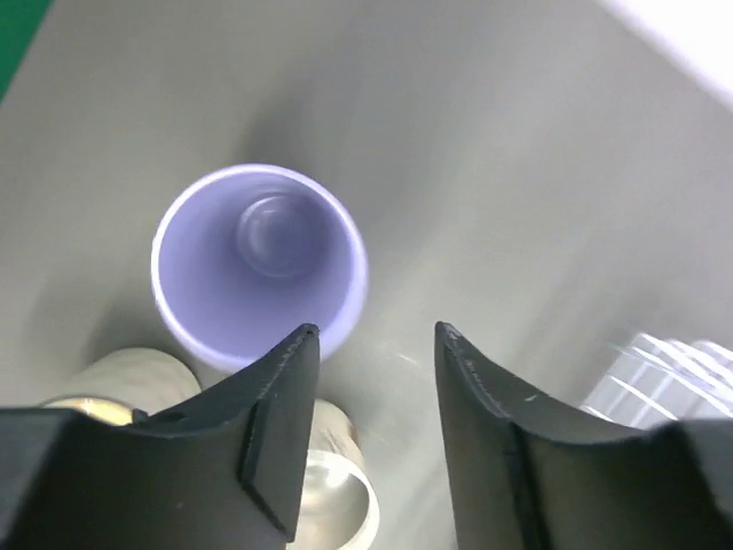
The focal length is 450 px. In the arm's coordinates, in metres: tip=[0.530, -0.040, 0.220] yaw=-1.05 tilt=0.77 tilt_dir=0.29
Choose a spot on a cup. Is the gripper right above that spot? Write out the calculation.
Cup: at (339, 507)
Where the gripper would land: (347, 299)
Gap right in the image ≈ 0.002 m
Gap up in the image ≈ -0.153 m
Image right, in the arm's axes = (cos(yaw), sin(yaw)) = (cos(-1.05), sin(-1.05)) = (0.498, -0.867)
Image up, in the arm's axes = (-sin(yaw), cos(yaw)) = (0.867, 0.498)
Move = gap right × image right + gap up × image up = 0.002 × (0.498, -0.867) + (-0.153) × (0.867, 0.498) = (-0.132, -0.078) m
New position = tip + move = (0.530, -0.040) + (-0.132, -0.078) = (0.398, -0.118) m
Distance to move = √((-0.132)² + (-0.078)²) = 0.153 m
Lined up (within 0.02 m)? 0.153 ≥ 0.02, so no
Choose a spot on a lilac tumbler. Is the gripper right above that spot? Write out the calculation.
Lilac tumbler: at (260, 254)
Where the gripper would land: (347, 299)
Gap right in the image ≈ -0.045 m
Gap up in the image ≈ 0.013 m
Image right, in the arm's axes = (cos(yaw), sin(yaw)) = (cos(-1.05), sin(-1.05)) = (0.498, -0.867)
Image up, in the arm's axes = (-sin(yaw), cos(yaw)) = (0.867, 0.498)
Move = gap right × image right + gap up × image up = -0.045 × (0.498, -0.867) + 0.013 × (0.867, 0.498) = (-0.011, 0.045) m
New position = tip + move = (0.530, -0.040) + (-0.011, 0.045) = (0.519, 0.005) m
Distance to move = √((-0.011)² + 0.045²) = 0.046 m
Lined up (within 0.02 m)? 0.046 ≥ 0.02, so no
